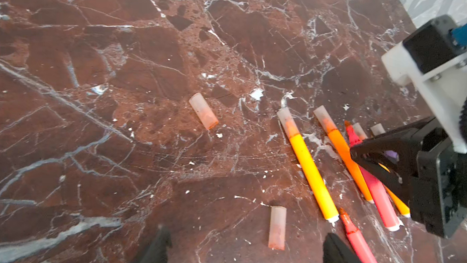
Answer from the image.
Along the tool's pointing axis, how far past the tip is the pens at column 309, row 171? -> I'd say 5.9 in.
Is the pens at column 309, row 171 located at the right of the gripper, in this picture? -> Yes.
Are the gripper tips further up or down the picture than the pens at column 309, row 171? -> In the picture, the gripper tips appear further down.
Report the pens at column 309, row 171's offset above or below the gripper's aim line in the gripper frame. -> Move the gripper 3.3 in down.
